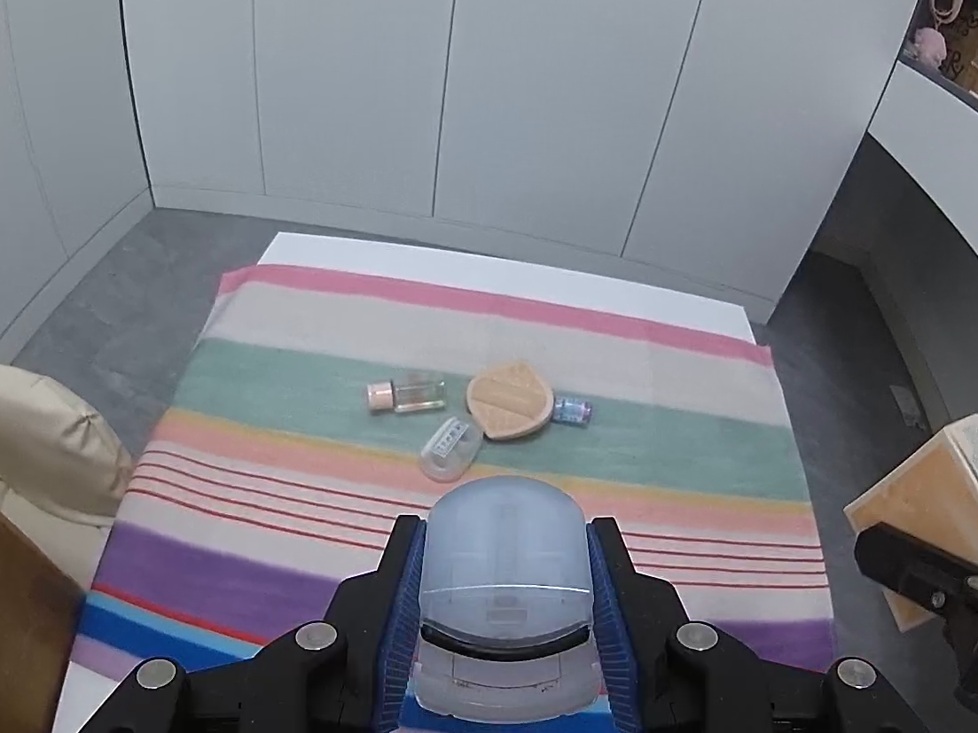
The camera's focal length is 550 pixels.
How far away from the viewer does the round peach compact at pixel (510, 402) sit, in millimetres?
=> 415
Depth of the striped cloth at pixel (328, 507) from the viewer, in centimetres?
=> 36.1
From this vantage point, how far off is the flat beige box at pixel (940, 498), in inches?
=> 4.8
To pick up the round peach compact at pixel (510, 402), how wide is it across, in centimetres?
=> 6.2
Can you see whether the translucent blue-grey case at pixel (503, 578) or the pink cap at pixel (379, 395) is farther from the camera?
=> pink cap
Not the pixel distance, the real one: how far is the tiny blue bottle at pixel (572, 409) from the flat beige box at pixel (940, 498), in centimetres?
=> 31.6
